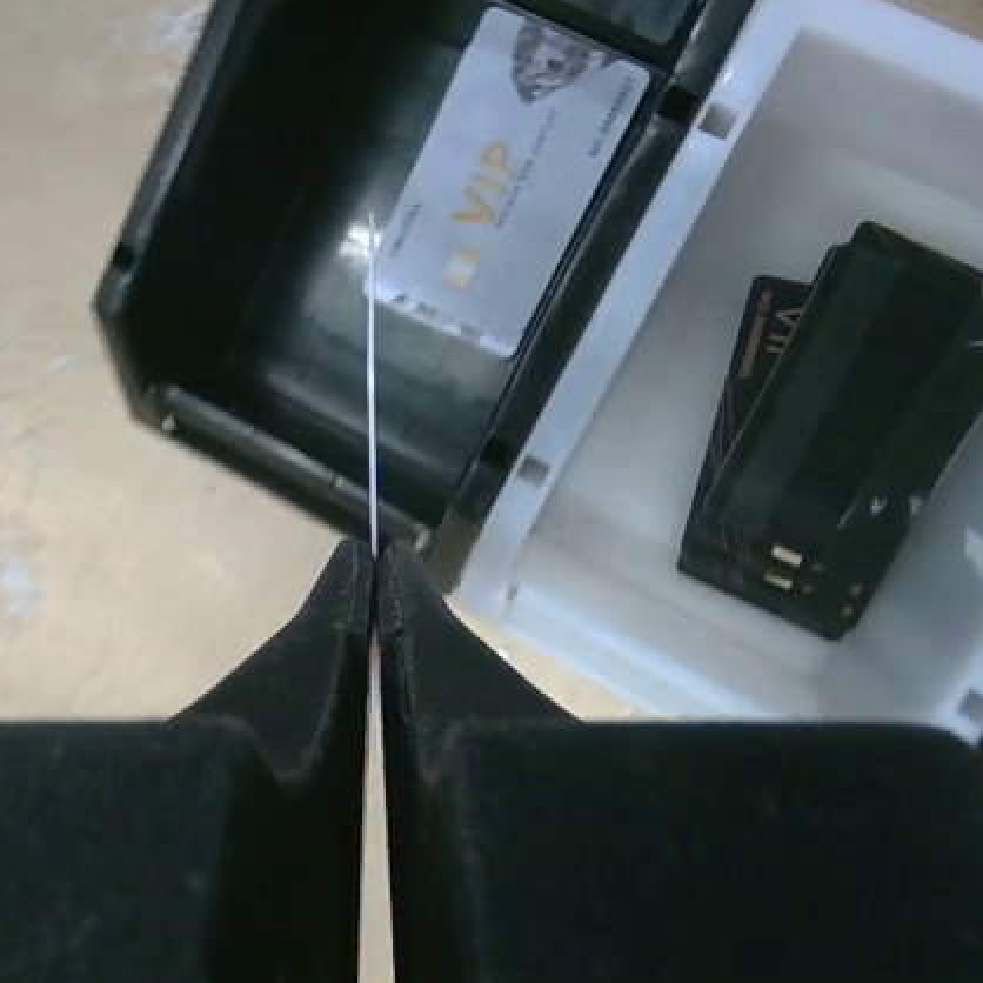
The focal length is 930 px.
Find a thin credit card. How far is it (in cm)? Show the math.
Position in the image: (542, 107)
Edge pixels: (429, 326), (573, 38)
Apparent span = sqrt((573 - 429)^2 + (326 - 38)^2) = 322 px
Real span ≈ 9.6 cm
Depth = focal length * real span / apparent span = 930 * 9.6 / 322 = 27.7 cm
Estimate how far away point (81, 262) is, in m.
0.337
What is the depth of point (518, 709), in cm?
8.2
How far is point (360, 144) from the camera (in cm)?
30.1
